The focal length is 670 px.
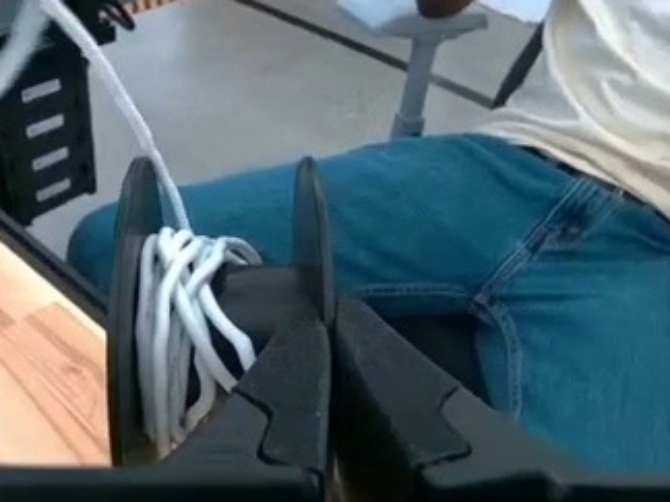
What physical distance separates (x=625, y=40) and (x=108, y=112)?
5.204 feet

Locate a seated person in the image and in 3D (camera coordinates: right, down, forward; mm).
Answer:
(594, 232), at (263, -20, 714)

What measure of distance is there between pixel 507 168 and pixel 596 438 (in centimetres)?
30.5

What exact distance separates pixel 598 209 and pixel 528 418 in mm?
244

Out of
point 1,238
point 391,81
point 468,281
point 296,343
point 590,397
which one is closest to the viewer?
point 296,343

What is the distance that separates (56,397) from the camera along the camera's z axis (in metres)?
0.388

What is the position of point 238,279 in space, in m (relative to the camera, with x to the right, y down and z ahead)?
(-0.017, 0.005, 0.117)

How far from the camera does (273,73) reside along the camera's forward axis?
7.482 ft

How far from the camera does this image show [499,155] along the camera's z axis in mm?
768

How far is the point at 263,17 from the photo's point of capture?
103.69 inches

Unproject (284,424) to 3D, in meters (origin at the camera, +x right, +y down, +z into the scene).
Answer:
(-0.005, 0.017, 0.065)

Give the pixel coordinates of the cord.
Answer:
(203, 315)

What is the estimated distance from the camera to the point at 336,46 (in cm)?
250.5

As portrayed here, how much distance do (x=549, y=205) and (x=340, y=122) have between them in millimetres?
1424

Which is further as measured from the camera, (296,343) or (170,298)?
(170,298)

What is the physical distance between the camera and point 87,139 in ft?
2.504

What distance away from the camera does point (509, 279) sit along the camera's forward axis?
0.698 metres

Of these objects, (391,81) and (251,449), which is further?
(391,81)

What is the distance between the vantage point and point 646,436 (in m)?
0.575
